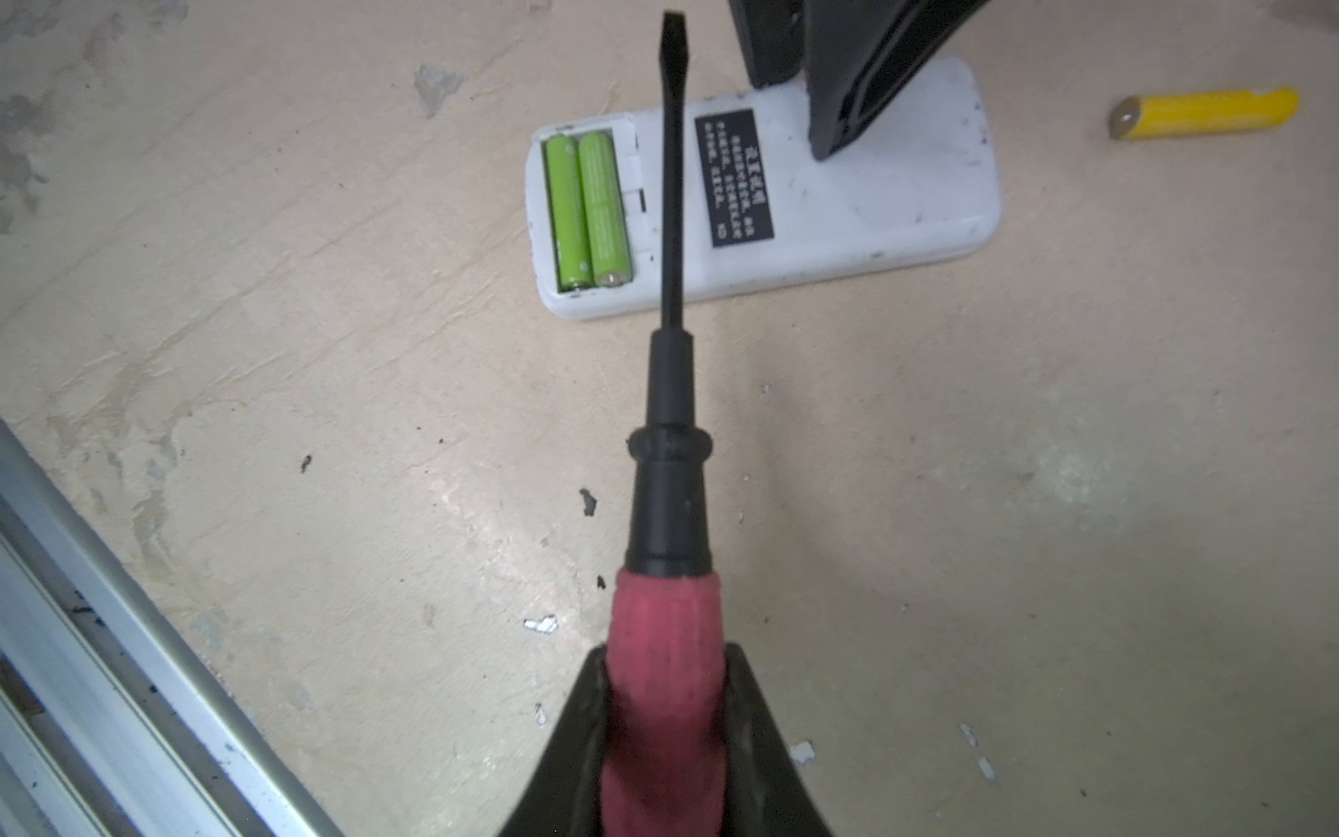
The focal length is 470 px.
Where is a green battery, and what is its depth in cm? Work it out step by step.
Pixel: (607, 228)
Edges: (593, 131), (614, 285)
Size in pixels = sqrt((614 - 593)^2 + (285 - 131)^2) = 155 px
Actual size ≈ 4.2 cm
Distance from the camera = focal length * actual size / size in pixels = 470 * 4.2 / 155 = 12.7 cm
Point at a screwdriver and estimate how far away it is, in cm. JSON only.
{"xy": [662, 777], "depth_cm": 7.3}
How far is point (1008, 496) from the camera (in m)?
0.136
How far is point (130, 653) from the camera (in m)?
0.151
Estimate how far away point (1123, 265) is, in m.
0.140
